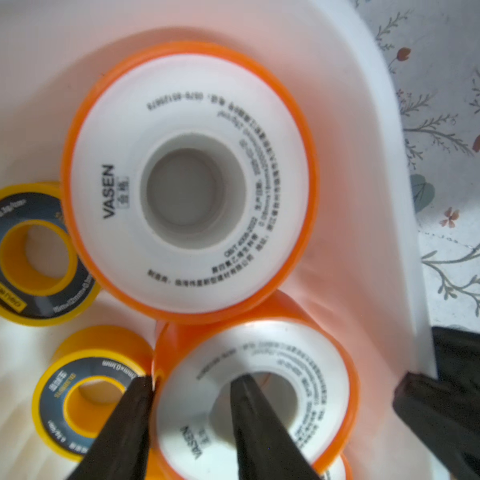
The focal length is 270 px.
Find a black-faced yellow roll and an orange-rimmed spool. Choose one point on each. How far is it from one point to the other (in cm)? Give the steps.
Black-faced yellow roll: at (35, 299), depth: about 11.0 cm
Orange-rimmed spool: at (190, 117), depth: about 6.8 cm
Difference in the image plane: about 8.3 cm
Depth difference = 11.0 - 6.8 = 4.2 cm
Straight-line distance = sqrt(difference in the image plane^2 + depth difference^2) = sqrt(8.3^2 + 4.2^2) = 9.3 cm
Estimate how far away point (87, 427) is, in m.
0.123
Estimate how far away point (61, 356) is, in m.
0.116
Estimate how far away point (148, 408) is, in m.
0.080
